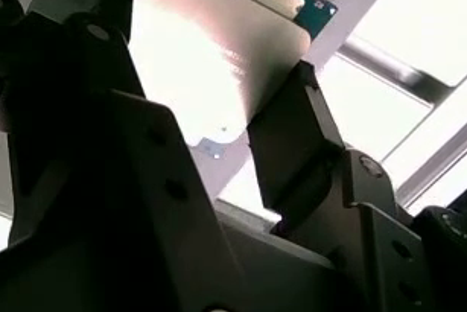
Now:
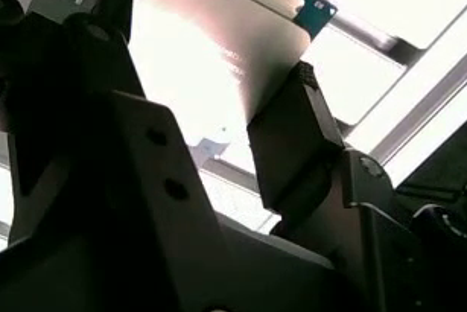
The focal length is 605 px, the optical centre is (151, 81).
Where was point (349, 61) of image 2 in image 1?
[370, 99]
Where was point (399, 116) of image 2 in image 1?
[424, 157]
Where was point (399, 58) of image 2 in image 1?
[424, 95]
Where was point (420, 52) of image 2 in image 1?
[449, 89]
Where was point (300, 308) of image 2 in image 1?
on the gripper
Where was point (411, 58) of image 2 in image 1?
[438, 96]
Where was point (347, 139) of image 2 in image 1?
hidden
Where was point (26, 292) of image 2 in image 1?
on the gripper
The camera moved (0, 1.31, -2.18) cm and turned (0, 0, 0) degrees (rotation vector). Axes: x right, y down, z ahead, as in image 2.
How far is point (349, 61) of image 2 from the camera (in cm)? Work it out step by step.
Match in image 1: (370, 99)
Lens distortion: small
Without the rotation = (370, 99) rotated by (0, 0, 0) degrees = (370, 99)
Disparity in y = 99 - 61 = 38 px
Pixels from centre = 99 - 81 = 18 px
Depth = (focal length · move down - pixels from centre · move ahead) / disparity = (605 · 1.31 - 18 · (-2.18)) / 38 = (792.55 - (-39.24)) / 38 = 831.79 / 38 = 21.9 cm
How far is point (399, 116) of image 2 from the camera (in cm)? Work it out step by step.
Match in image 1: (424, 157)
Lens distortion: small
Without the rotation = (424, 157) rotated by (0, 0, 0) degrees = (424, 157)
Disparity in y = 157 - 116 = 41 px
Pixels from centre = 157 - 81 = 76 px
Depth = (focal length · move down - pixels from centre · move ahead) / disparity = (605 · 1.31 - 76 · (-2.18)) / 41 = (792.55 - (-165.68)) / 41 = 958.23 / 41 = 23.4 cm
